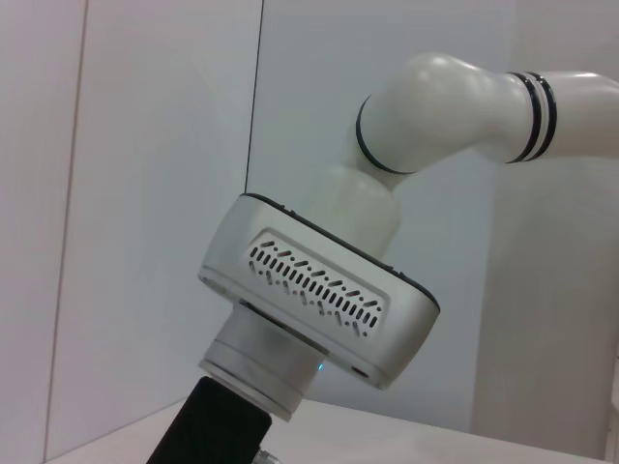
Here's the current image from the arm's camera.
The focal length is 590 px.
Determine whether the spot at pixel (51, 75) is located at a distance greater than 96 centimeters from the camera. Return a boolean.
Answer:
false
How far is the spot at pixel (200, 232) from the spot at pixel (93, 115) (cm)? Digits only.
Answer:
26.3
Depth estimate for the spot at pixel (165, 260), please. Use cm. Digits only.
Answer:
74.6
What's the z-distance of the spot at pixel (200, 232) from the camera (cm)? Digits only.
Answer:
82.1
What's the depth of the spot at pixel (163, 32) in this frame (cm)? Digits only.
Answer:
69.5
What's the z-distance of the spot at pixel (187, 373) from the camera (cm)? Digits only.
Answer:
83.1
